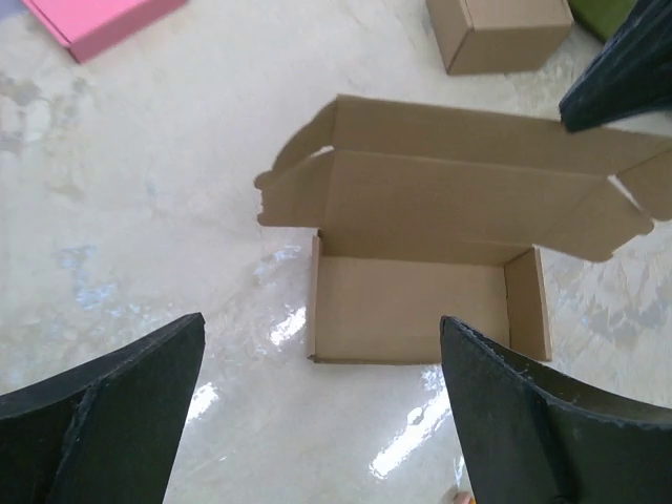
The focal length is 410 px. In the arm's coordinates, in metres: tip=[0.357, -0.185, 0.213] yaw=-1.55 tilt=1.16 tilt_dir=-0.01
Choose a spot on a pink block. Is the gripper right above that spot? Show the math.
Pink block: at (87, 26)
Spot straight below the gripper: (310, 360)
Offset right in the picture ≈ -0.213 m
Offset up in the picture ≈ 0.290 m
Picture right, in the arm's axes = (cos(yaw), sin(yaw)) = (cos(-1.55), sin(-1.55)) = (0.021, -1.000)
Picture up, in the arm's axes = (-sin(yaw), cos(yaw)) = (1.000, 0.021)
Move = offset right · picture right + offset up · picture up = -0.213 · (0.021, -1.000) + 0.290 · (1.000, 0.021) = (0.286, 0.219) m
Target = tip + move = (0.357, -0.185) + (0.286, 0.219) = (0.643, 0.034) m
Length of the move = √(0.286² + 0.219²) = 0.360 m
Lined up (within 0.02 m)? 0.360 ≥ 0.02, so no
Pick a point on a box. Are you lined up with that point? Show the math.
Box: at (431, 202)
Spot straight below the gripper: (310, 360)
Offset right in the picture ≈ 0.075 m
Offset up in the picture ≈ 0.095 m
Picture right, in the arm's axes = (cos(yaw), sin(yaw)) = (cos(-1.55), sin(-1.55)) = (0.021, -1.000)
Picture up, in the arm's axes = (-sin(yaw), cos(yaw)) = (1.000, 0.021)
Move = offset right · picture right + offset up · picture up = 0.075 · (0.021, -1.000) + 0.095 · (1.000, 0.021) = (0.097, -0.073) m
Target = tip + move = (0.357, -0.185) + (0.097, -0.073) = (0.454, -0.258) m
Length of the move = √(0.097² + (-0.073)²) = 0.121 m
Lined up (within 0.02 m)? 0.121 ≥ 0.02, so no
